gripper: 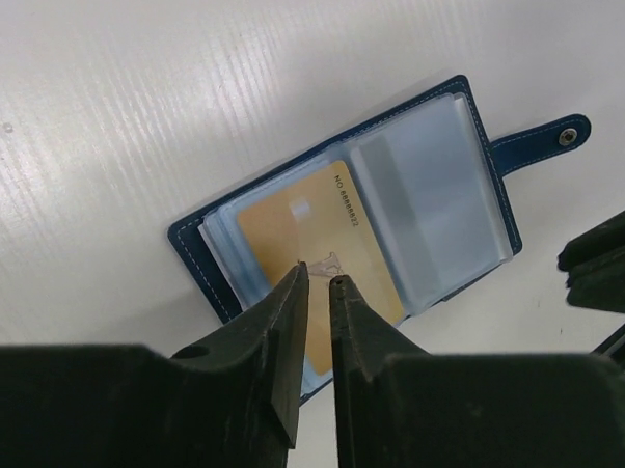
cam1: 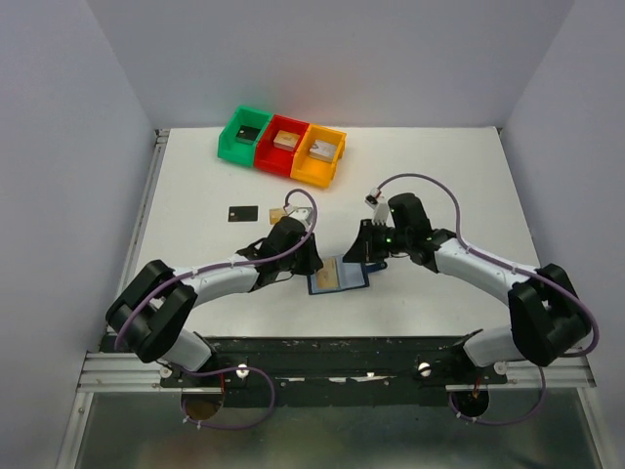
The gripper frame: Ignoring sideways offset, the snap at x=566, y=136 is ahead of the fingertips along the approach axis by 107 mm.
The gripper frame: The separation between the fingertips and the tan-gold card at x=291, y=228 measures 32 mm.
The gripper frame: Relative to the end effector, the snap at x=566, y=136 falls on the right.
